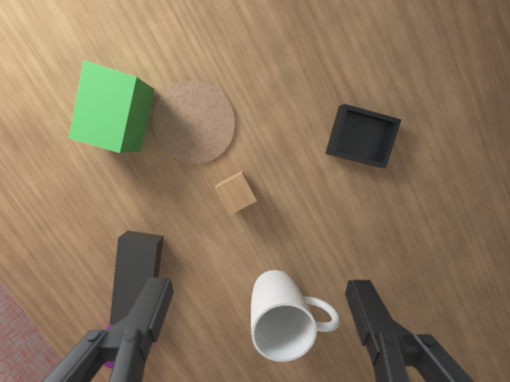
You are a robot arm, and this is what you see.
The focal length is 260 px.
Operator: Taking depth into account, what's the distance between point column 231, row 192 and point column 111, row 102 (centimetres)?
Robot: 16.3
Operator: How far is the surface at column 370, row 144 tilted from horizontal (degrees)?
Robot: 0
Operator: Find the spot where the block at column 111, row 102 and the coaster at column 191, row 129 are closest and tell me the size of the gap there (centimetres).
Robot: 0.7
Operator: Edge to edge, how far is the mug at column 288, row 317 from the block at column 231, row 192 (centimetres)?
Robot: 10.3
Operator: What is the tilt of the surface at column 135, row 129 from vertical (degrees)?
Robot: 0
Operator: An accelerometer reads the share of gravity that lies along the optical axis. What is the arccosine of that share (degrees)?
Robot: 10
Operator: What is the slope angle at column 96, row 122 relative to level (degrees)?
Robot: 0
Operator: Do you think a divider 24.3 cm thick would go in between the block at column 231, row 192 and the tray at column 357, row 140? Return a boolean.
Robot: false
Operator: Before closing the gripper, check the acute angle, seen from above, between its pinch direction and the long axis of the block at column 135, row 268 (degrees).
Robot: 80
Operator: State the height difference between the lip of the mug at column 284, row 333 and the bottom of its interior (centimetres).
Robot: 9.0
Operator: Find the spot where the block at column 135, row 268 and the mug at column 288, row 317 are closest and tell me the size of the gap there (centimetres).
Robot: 13.4
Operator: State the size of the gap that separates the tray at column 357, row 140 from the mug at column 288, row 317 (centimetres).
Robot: 17.6
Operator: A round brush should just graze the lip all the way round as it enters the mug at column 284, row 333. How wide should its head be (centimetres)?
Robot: 6.9
